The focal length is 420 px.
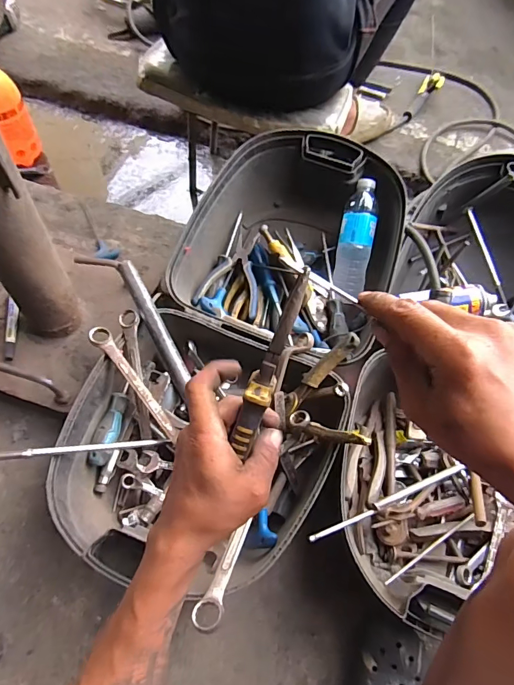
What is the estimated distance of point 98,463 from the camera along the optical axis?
59.3 centimetres

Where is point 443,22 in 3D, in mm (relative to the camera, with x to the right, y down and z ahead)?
(751, -1249, 1819)

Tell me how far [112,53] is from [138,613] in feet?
5.797

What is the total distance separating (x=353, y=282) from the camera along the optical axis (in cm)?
77.8

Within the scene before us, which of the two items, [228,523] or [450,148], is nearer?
[228,523]

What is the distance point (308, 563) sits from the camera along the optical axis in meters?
0.590

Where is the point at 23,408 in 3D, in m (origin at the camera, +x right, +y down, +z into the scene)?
(-0.397, 0.119, 0.715)

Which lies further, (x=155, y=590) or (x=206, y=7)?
(x=206, y=7)

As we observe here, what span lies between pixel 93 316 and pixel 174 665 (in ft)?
1.865

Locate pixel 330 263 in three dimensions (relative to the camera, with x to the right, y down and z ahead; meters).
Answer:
(0.141, -0.141, 0.809)

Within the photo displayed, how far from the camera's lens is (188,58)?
0.987m

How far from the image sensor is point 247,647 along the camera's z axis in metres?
0.536

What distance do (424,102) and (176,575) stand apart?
1603 mm

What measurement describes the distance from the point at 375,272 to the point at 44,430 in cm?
65.3

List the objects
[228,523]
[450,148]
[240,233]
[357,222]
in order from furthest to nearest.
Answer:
[450,148] → [240,233] → [357,222] → [228,523]

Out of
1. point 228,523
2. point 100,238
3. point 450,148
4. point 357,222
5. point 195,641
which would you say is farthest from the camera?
point 450,148

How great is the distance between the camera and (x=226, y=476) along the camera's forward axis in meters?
0.284

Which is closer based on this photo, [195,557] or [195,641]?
[195,557]

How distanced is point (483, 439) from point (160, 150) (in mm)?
1426

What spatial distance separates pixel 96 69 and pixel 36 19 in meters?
0.440

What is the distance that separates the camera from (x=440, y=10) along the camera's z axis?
1.887 metres

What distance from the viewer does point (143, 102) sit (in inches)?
58.96

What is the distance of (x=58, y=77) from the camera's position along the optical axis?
1.535 meters
